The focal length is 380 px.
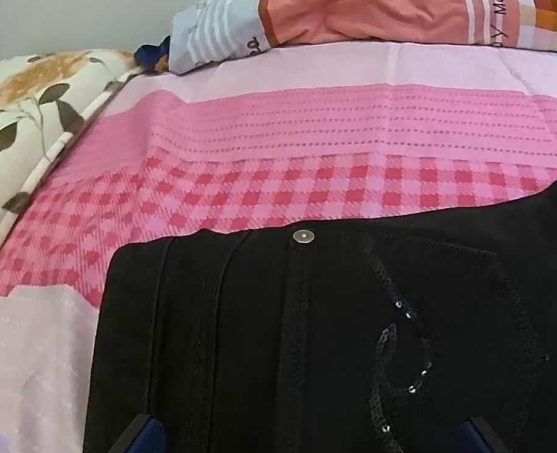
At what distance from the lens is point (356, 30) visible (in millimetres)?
488

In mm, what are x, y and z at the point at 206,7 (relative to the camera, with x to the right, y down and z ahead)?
(-122, -370, 543)

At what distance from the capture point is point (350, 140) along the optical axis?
32.0cm

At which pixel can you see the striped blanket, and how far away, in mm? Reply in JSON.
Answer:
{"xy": [429, 0], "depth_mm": 429}

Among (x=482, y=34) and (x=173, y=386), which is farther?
(x=482, y=34)

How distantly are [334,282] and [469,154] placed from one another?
0.628 ft

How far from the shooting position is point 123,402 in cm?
14.8

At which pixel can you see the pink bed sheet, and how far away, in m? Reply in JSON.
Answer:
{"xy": [307, 141], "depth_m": 0.332}

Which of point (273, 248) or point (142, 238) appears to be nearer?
point (273, 248)

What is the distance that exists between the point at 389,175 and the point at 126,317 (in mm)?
206

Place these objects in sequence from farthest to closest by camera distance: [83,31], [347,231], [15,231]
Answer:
1. [83,31]
2. [15,231]
3. [347,231]

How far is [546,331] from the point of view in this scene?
0.141 m

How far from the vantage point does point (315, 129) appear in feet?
1.125

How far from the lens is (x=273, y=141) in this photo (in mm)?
346

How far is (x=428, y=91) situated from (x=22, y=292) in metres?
0.438

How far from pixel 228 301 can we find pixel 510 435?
0.464 ft

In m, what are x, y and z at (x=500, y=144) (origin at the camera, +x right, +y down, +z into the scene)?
(0.185, -0.079, 0.278)

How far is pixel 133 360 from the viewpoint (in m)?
0.159

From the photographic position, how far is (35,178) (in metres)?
0.413
